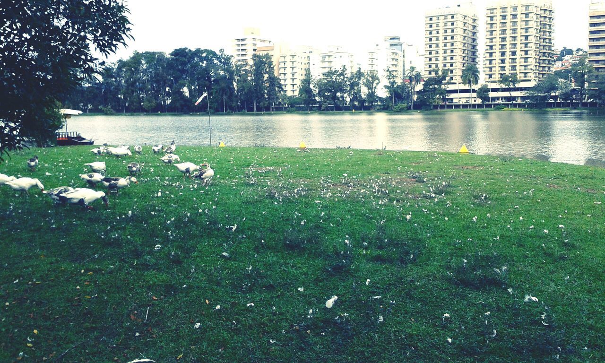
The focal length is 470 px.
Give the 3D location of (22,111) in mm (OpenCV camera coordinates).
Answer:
(-5436, -1356, 9141)

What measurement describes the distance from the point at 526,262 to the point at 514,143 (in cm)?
3484

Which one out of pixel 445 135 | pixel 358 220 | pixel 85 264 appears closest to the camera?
pixel 85 264

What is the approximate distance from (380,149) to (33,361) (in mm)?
27059

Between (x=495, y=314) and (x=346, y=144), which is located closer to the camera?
(x=495, y=314)

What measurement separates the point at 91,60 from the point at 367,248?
6.91 metres

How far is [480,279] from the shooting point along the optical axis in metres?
8.41

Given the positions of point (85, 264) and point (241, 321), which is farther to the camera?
point (85, 264)

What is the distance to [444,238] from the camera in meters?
10.3

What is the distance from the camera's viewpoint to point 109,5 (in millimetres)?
10117

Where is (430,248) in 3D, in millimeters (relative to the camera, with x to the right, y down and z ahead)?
(2645, 1384, 9727)

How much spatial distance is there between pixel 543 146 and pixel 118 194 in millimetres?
35461

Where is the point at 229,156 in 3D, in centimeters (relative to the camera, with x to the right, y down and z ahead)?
(-391, -135, 2503)

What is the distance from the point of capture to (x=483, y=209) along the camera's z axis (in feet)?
41.7

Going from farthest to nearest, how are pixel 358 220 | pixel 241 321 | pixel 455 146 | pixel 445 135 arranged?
1. pixel 445 135
2. pixel 455 146
3. pixel 358 220
4. pixel 241 321

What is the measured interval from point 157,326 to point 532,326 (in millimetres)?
5731

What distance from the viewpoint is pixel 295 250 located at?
9719mm

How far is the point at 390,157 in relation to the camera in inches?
974

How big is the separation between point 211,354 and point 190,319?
93 cm

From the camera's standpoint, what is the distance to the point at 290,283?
8.42 metres

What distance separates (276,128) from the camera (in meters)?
68.7

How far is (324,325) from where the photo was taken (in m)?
7.25

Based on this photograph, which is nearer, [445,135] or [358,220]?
[358,220]
